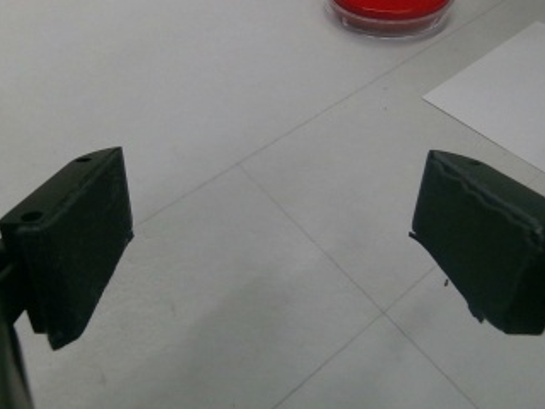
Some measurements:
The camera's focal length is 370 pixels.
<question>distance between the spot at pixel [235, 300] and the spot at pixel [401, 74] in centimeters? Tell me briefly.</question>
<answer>Straight line: 15.7cm.</answer>
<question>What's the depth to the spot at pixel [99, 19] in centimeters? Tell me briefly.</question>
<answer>Close to 25.8cm.</answer>
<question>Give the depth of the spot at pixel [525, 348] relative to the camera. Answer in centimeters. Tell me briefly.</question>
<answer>Looks like 12.9cm.</answer>
